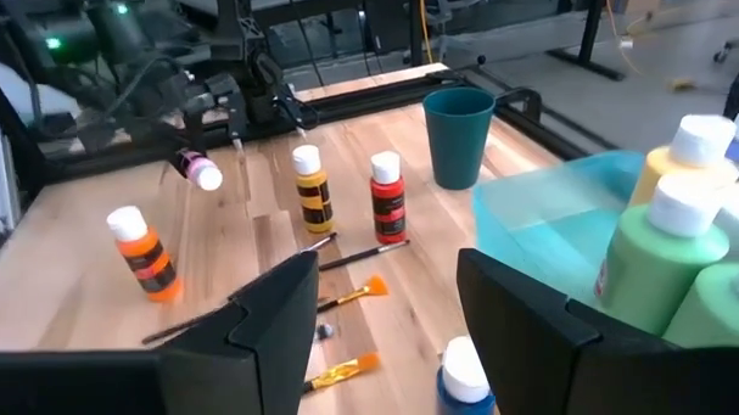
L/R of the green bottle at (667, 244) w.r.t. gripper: right
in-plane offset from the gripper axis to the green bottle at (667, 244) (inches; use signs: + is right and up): [5.9, -1.5]
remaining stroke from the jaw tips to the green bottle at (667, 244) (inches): 3.3
